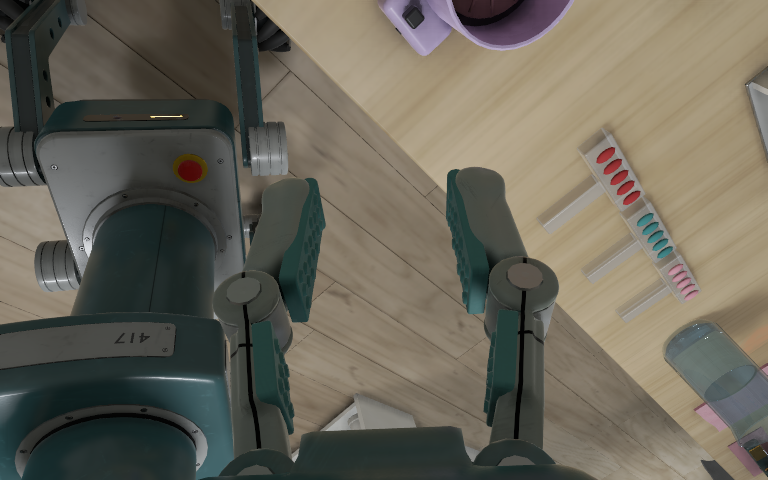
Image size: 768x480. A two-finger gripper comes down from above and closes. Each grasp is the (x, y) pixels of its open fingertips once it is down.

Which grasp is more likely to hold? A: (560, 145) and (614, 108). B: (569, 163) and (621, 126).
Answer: B

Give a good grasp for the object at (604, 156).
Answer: [[580, 163], [613, 133]]

